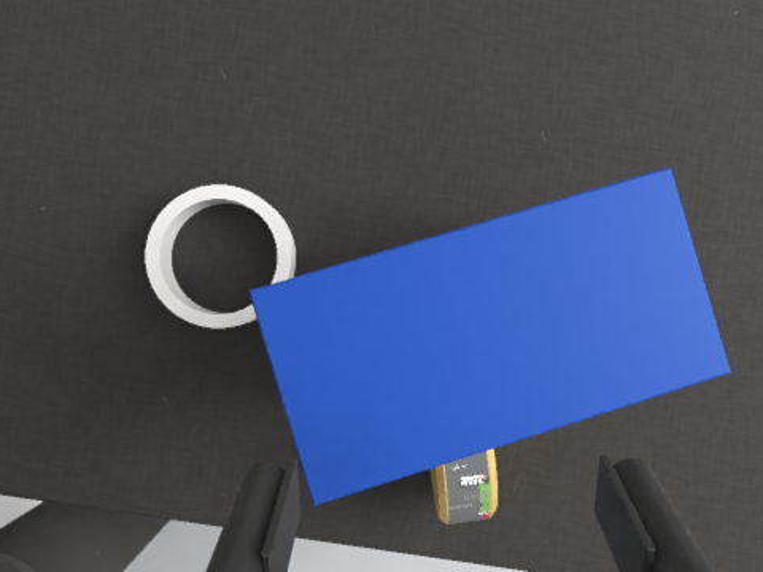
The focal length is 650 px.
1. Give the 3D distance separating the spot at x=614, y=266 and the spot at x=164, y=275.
309 mm
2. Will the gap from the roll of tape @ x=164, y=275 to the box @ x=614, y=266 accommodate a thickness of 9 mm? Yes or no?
Yes
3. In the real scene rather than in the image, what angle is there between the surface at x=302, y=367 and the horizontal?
0°
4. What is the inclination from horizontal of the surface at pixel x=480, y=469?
1°
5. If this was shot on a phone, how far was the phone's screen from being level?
1°
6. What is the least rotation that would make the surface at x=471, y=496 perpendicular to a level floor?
66°
